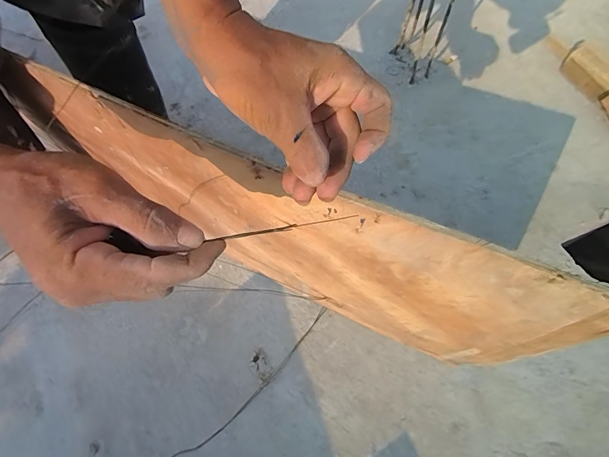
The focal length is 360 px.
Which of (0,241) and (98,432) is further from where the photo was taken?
(0,241)

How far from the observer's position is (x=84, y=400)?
58.3cm

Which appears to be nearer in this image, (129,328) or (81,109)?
(81,109)

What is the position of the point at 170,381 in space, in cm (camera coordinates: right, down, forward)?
(-22.4, 25.3, 59.6)

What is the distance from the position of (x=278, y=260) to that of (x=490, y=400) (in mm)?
409

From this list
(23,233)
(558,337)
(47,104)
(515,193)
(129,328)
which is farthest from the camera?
(515,193)

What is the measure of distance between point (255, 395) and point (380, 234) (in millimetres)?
400

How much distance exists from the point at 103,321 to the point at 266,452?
0.351 m

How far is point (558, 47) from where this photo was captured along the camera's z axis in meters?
0.934

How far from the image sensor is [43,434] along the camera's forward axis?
56.4cm

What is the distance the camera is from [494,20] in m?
0.994

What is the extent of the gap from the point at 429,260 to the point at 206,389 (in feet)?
1.468

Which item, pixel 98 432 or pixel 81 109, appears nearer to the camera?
pixel 81 109

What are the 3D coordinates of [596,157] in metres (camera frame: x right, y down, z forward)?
(0.641, -0.158, 0.793)

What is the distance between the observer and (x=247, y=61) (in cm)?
19.5

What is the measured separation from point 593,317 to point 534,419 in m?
0.375

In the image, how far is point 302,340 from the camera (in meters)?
0.625

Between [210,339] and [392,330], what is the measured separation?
1.011ft

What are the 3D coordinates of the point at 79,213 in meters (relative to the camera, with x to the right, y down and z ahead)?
(-0.116, -0.008, 0.180)

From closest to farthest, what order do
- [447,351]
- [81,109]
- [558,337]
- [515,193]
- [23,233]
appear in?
1. [23,233]
2. [558,337]
3. [81,109]
4. [447,351]
5. [515,193]

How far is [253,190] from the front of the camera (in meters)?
0.366

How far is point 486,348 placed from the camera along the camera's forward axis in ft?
1.488

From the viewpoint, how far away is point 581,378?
0.602m
